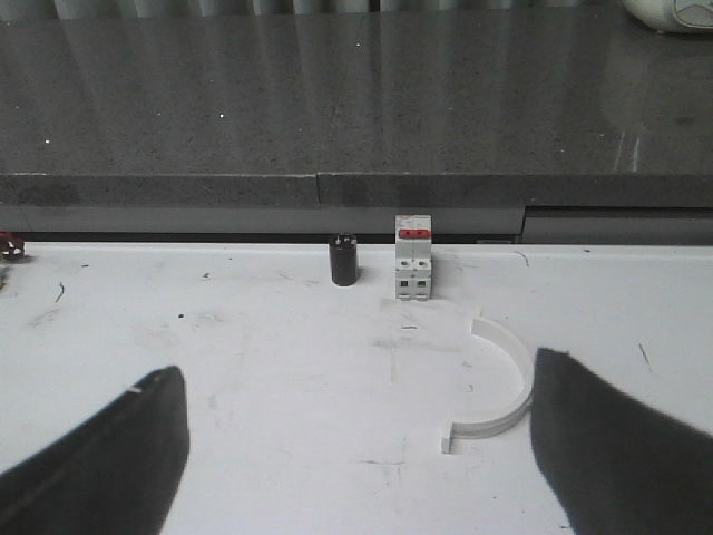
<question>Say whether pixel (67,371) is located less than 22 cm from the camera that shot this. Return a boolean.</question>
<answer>false</answer>
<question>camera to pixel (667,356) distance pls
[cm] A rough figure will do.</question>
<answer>around 49 cm</answer>
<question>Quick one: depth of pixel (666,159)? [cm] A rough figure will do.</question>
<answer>around 57 cm</answer>
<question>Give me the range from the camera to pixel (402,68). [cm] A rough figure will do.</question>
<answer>around 82 cm</answer>
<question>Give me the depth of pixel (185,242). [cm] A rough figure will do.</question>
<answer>around 66 cm</answer>
